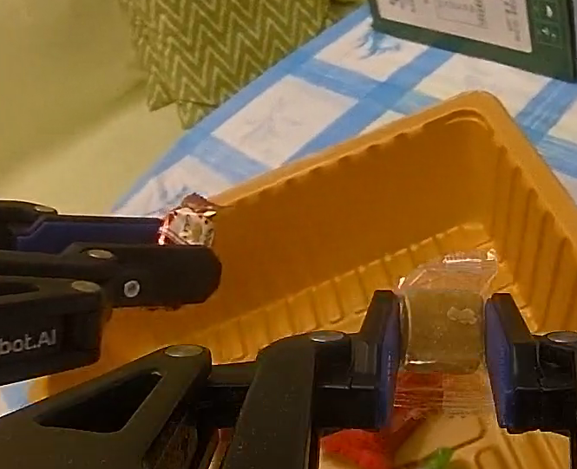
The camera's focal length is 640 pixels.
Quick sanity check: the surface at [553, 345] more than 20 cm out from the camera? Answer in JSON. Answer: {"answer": false}
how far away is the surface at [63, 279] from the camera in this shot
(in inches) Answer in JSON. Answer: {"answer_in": 6.4}
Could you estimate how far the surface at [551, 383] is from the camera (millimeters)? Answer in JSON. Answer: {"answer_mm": 91}
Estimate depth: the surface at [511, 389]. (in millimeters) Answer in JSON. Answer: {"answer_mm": 93}
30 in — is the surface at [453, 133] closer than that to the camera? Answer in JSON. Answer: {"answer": true}
